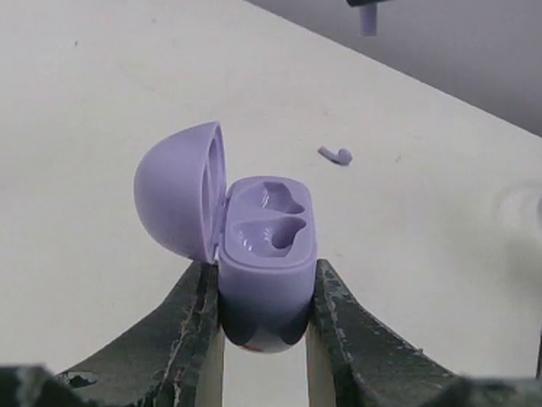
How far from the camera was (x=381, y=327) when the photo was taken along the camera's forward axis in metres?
0.097

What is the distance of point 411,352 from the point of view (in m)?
0.086

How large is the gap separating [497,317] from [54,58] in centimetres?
47.2

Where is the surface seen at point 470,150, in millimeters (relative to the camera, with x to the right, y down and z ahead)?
(223, -59, 640)

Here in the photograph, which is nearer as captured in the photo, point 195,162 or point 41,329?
point 195,162

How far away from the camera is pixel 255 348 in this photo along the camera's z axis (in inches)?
4.73

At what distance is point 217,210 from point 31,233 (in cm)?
31.3

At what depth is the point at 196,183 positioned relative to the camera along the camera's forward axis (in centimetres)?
11.0

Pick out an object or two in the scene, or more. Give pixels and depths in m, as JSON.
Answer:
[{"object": "lavender charging case", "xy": [265, 244], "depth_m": 0.116}]

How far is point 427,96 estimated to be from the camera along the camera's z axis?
28.13 inches

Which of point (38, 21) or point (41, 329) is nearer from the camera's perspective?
point (41, 329)

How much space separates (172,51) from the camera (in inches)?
24.92

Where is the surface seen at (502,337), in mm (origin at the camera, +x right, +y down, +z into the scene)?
(177, 103, 435)

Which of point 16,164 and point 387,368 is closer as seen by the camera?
point 387,368

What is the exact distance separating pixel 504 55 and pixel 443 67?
0.253ft

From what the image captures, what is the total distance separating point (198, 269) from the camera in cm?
13.1

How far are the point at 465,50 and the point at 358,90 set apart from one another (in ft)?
0.576

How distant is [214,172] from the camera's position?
12.1cm
